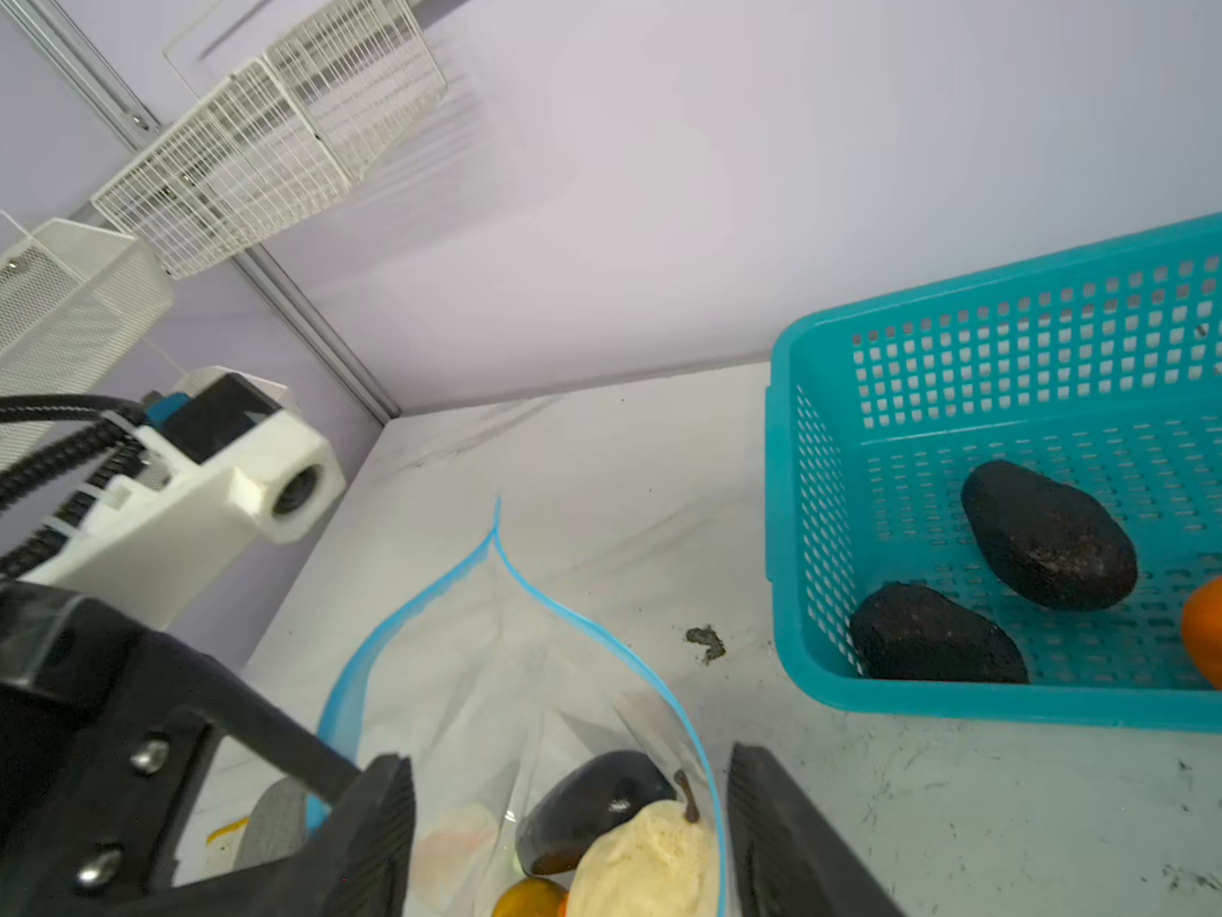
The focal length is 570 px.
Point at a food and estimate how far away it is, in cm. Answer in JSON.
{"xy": [1058, 550], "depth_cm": 29.7}
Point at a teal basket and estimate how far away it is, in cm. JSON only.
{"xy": [1171, 366], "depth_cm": 35.4}
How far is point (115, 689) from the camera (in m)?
0.14
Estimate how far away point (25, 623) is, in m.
0.12
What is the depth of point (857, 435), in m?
0.44
